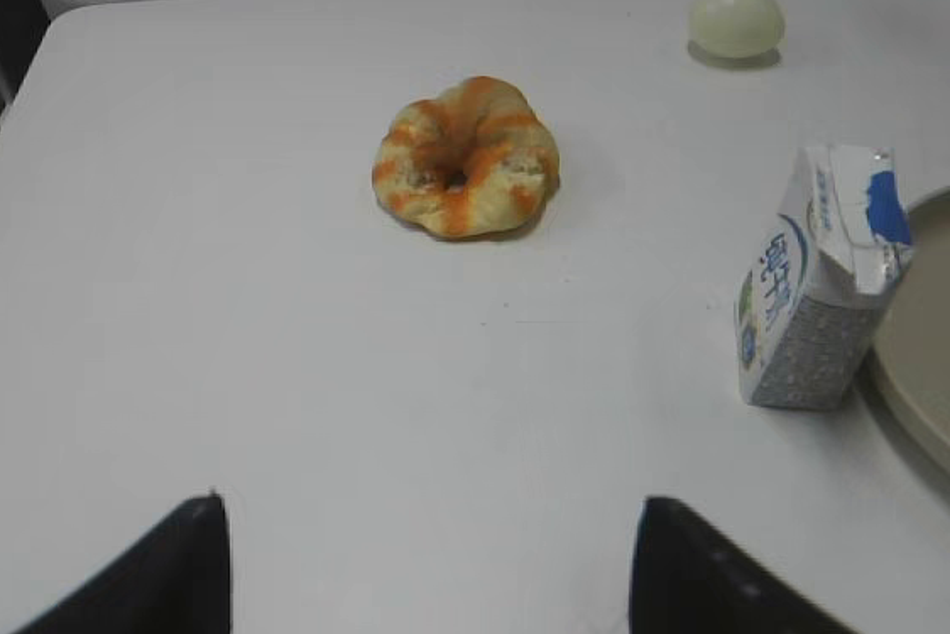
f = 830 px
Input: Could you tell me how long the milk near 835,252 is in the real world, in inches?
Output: around 5 in
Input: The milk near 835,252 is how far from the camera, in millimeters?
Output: Looks like 292 mm.
